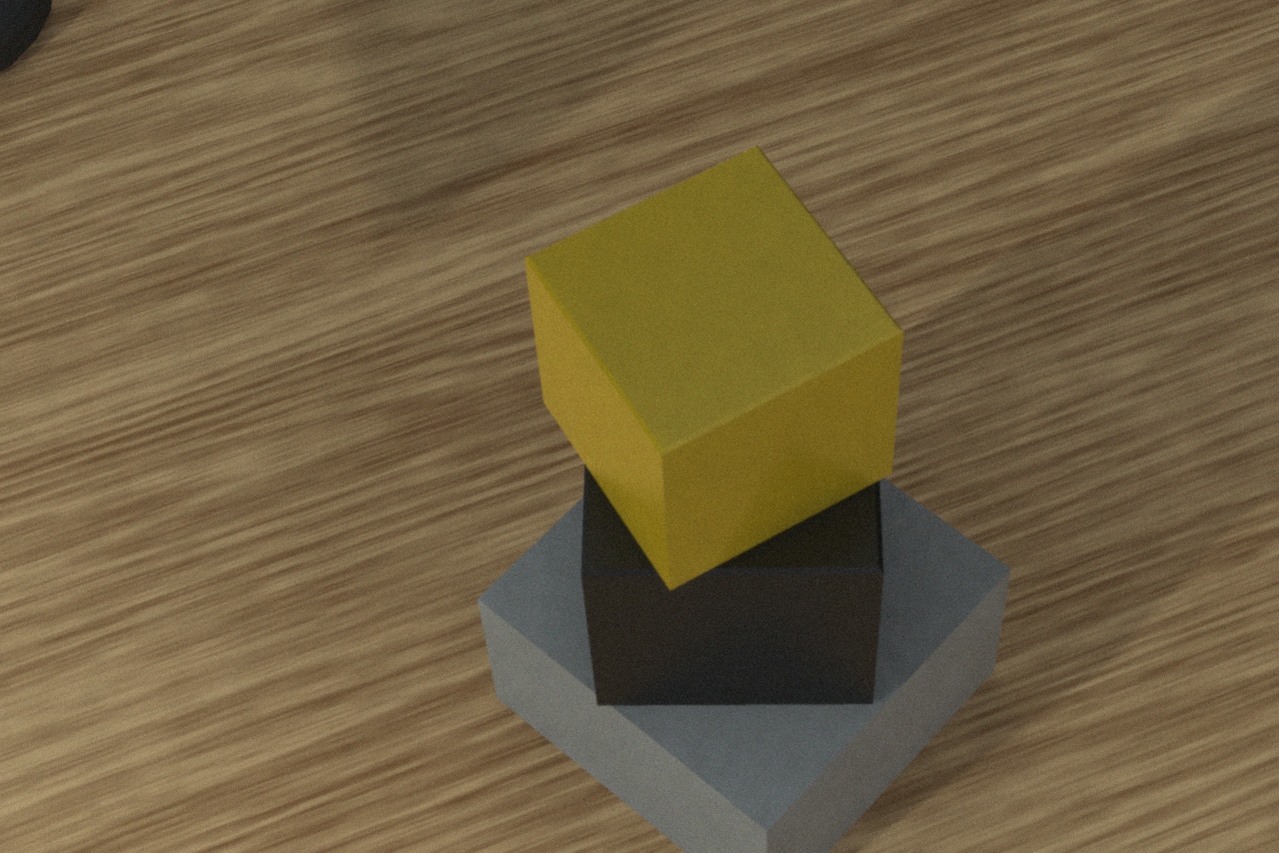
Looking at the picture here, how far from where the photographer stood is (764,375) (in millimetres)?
331

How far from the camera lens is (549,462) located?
46.2cm

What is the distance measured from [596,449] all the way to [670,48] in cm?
17.6

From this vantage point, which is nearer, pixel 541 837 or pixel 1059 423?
pixel 541 837

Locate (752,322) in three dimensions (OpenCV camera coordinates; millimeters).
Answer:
(15, -14, 336)

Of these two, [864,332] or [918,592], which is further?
[918,592]

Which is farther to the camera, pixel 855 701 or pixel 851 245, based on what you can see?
pixel 851 245

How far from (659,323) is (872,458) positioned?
4.2 cm

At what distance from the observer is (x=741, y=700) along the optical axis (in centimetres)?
39.3

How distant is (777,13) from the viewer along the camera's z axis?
51.8 centimetres

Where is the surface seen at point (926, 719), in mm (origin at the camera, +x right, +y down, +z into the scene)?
(48, 49, 419)

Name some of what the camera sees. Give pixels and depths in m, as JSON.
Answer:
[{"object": "cube", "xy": [715, 364], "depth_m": 0.333}]

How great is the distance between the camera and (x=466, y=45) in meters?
0.517

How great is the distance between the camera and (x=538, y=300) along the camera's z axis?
348 millimetres

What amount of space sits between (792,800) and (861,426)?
0.068 m

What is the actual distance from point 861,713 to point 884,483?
4.2cm

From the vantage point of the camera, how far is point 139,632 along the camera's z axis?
447 millimetres

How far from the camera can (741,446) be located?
0.336 meters
